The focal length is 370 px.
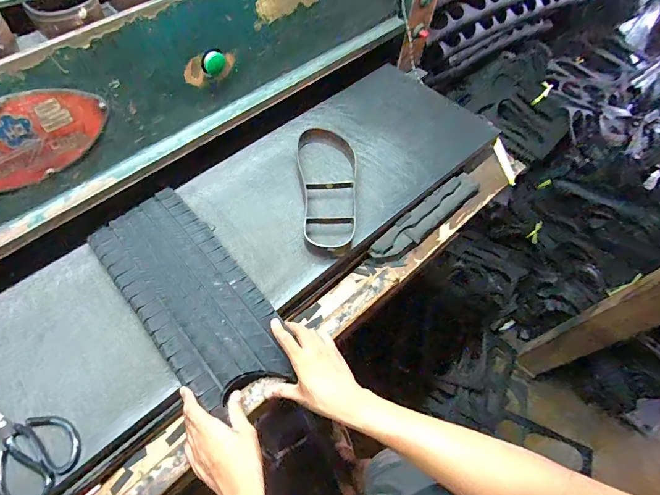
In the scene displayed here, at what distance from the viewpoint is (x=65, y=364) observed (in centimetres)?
52.1

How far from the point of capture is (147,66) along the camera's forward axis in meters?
0.53

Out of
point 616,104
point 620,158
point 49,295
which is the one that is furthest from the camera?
point 616,104

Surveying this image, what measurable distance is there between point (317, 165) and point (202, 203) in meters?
0.25

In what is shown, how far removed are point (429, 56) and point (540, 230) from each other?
0.87 metres

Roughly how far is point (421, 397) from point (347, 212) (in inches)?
42.85

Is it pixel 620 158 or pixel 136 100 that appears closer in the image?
pixel 136 100

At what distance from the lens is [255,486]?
0.45 m

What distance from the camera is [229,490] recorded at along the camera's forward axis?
441 millimetres

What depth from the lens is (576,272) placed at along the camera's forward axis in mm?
1489

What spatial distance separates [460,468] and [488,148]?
2.218 ft

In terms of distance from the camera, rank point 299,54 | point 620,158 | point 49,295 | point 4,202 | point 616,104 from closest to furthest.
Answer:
point 4,202 < point 49,295 < point 299,54 < point 620,158 < point 616,104

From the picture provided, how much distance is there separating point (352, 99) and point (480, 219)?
0.97 metres

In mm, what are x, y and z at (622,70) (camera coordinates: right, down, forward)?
(1305, -801, 1815)

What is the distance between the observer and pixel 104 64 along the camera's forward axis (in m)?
0.48

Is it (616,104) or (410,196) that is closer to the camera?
(410,196)

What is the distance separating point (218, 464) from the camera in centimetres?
45.2

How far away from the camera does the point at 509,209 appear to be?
1629mm

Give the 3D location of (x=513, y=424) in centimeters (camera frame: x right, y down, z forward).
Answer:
(67.7, 66.4, 146.5)

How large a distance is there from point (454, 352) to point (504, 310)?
10.15 inches

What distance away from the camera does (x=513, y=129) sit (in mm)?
1616

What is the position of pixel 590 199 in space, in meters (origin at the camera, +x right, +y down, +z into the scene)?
(1.001, -0.189, 1.551)

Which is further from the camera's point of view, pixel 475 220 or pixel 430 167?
pixel 475 220
